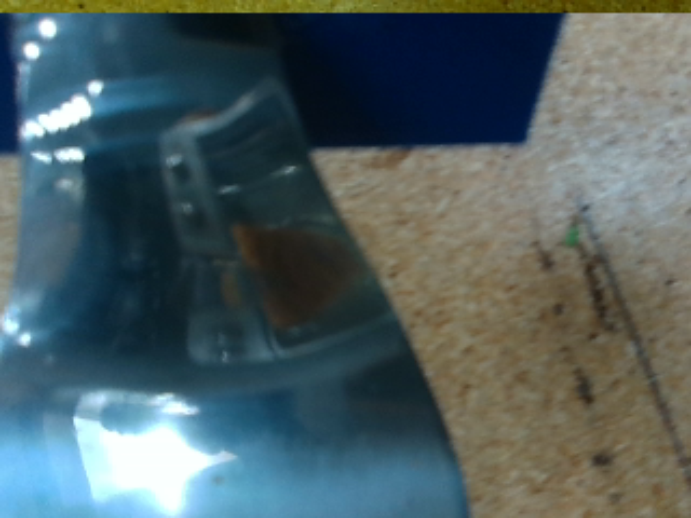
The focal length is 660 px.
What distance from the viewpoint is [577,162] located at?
0.419 ft

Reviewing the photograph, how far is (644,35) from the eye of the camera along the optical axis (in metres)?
0.130

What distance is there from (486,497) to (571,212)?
2.17 inches

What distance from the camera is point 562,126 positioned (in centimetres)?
12.9

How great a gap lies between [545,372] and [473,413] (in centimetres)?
1.5

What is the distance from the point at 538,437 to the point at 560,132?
0.058 meters

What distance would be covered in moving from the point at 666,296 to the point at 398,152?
2.24 inches

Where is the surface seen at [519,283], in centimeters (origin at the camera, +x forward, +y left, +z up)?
(12.6, -3.1, -0.5)

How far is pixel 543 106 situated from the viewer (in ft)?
0.424

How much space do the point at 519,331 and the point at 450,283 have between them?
0.016m

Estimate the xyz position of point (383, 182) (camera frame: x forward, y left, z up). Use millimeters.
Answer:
(130, -5, 15)

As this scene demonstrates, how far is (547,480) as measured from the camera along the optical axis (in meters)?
0.120

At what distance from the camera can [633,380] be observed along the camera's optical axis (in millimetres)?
122

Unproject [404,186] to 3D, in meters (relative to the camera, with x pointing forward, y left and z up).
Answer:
(0.130, -0.010, 0.014)

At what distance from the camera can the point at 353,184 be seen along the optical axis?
0.130 meters

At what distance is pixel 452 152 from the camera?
0.130 m

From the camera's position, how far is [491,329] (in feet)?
0.409

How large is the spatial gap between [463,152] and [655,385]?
5.6cm
